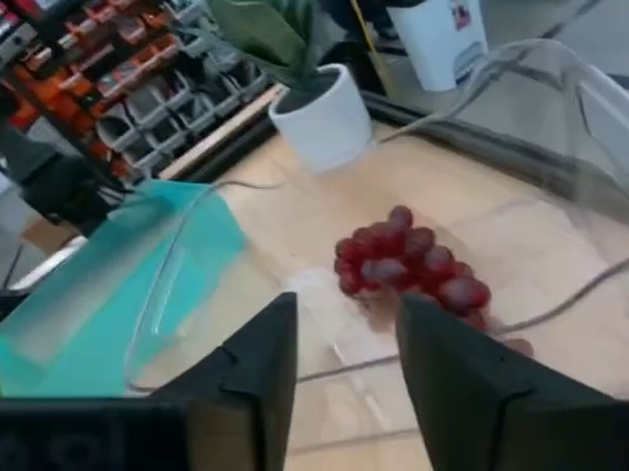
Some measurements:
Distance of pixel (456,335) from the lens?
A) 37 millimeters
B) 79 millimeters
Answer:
B)
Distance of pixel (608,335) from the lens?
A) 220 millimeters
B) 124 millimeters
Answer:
A)
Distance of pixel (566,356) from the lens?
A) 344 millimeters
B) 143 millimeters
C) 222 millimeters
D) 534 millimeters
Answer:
C)
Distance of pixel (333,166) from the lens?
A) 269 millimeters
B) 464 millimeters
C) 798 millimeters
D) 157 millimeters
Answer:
B)
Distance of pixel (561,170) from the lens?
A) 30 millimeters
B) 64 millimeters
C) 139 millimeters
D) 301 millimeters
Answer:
D)
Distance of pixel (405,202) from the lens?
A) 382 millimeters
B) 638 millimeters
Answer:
A)
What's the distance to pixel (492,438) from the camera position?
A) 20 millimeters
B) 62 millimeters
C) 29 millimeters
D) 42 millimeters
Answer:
B)
